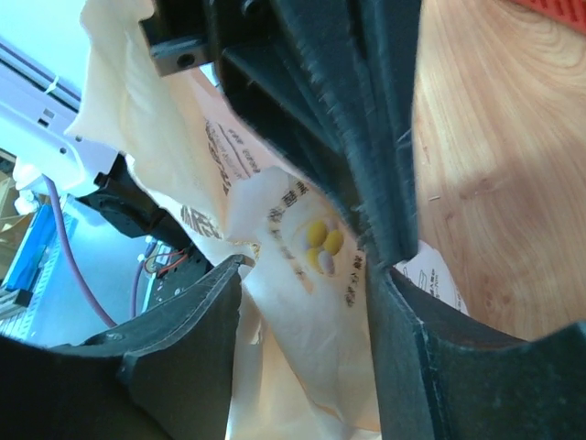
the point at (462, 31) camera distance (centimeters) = 39.0
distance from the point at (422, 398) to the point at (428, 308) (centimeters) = 2.5
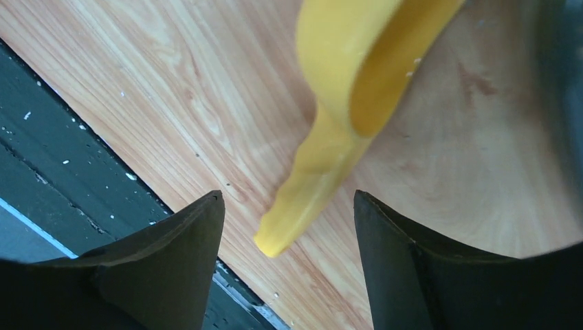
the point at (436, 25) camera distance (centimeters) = 11.3
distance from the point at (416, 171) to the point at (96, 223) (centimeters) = 23.7
